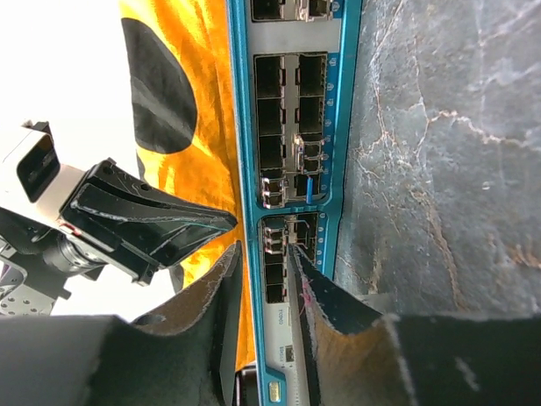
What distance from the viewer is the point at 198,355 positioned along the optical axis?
0.197 feet

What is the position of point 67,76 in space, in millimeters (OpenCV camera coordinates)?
(-384, -240, 643)

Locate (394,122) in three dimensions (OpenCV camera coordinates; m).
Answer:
(0.034, -0.022, 0.093)

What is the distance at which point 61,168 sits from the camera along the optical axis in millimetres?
282

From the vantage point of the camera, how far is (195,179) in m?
0.45

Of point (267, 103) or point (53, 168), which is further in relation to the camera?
point (53, 168)

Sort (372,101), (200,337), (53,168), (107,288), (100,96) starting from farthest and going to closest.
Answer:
(107,288) → (100,96) → (53,168) → (372,101) → (200,337)

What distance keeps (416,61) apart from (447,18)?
13 millimetres

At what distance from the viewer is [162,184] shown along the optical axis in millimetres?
456

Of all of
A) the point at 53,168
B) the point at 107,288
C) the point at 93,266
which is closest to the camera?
the point at 53,168

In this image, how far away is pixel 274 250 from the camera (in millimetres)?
159

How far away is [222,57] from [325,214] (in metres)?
0.30

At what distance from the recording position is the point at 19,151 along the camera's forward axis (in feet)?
0.77

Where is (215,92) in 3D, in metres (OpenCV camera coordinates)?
(-0.065, -0.130, 0.403)

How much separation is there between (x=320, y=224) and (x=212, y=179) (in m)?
0.32

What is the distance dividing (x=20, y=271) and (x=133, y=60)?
25.7 cm

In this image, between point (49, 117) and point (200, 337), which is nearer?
point (200, 337)

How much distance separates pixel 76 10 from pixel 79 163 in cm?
28.3

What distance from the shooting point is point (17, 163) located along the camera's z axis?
229 mm

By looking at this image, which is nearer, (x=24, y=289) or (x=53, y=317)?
(x=53, y=317)

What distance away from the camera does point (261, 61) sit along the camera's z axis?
12.2 centimetres

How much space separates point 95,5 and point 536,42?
0.74 m

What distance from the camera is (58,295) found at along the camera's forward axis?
352 millimetres
